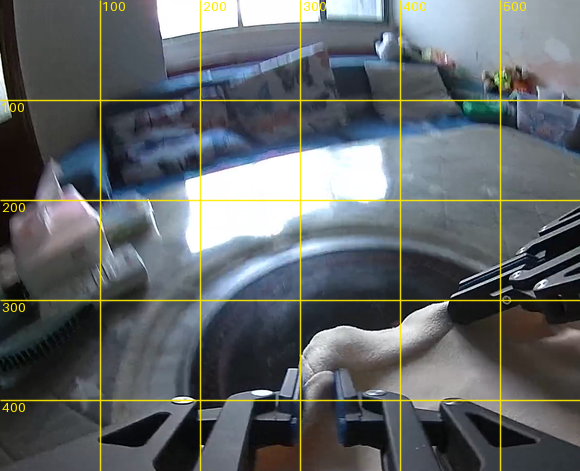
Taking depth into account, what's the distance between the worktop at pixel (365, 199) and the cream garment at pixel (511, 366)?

0.24 metres.

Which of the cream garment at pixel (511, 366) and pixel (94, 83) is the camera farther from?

Pixel (94, 83).

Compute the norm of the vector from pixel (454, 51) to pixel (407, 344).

2.97 metres.

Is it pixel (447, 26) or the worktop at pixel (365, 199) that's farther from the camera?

Pixel (447, 26).

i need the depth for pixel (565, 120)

1.55 metres.

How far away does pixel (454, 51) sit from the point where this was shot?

2.40 metres.

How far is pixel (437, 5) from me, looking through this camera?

2.36 metres.

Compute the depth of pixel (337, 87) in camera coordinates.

2.08 metres.

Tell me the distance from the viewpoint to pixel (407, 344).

0.18 metres.

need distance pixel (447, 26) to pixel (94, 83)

2.52 metres.

